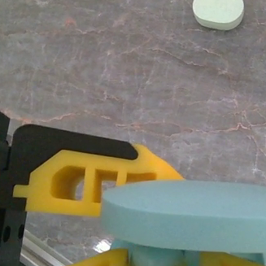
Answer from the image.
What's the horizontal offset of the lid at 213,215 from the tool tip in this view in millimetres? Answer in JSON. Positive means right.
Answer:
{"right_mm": 11}
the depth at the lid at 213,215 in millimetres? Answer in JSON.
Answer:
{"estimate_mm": 70}
